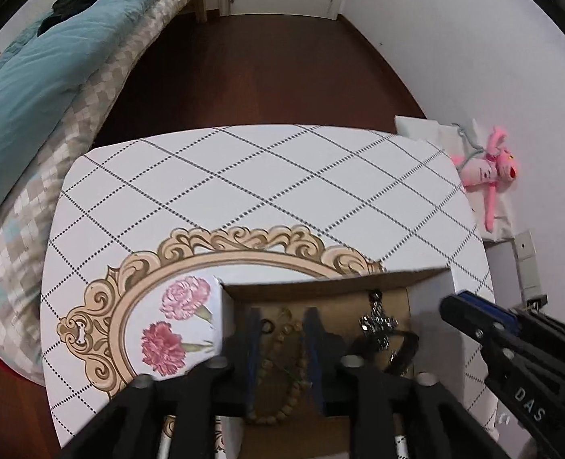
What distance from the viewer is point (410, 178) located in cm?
28.0

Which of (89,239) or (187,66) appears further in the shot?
(187,66)

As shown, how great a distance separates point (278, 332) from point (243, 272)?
0.201 feet

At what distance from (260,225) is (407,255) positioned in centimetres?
15.7

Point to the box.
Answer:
(227,315)

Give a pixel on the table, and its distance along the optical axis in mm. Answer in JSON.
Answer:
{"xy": [277, 178], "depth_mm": 257}

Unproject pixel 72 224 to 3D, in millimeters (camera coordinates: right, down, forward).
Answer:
(-245, -12, 213)

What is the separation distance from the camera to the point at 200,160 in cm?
25.7

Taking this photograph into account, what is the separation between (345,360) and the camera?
0.247 feet

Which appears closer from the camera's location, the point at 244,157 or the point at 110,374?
the point at 110,374

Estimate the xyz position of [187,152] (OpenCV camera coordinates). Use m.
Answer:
(-0.108, -0.090, 0.260)

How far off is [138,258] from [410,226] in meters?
0.289

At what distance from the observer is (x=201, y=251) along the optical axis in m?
0.219

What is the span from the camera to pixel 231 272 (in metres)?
0.215

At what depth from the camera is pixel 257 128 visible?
28.2cm

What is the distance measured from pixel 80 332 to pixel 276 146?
11.71 inches

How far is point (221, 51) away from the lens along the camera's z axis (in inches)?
43.16

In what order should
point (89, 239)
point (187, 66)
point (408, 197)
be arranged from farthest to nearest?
point (187, 66), point (408, 197), point (89, 239)

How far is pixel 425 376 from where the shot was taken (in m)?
0.063
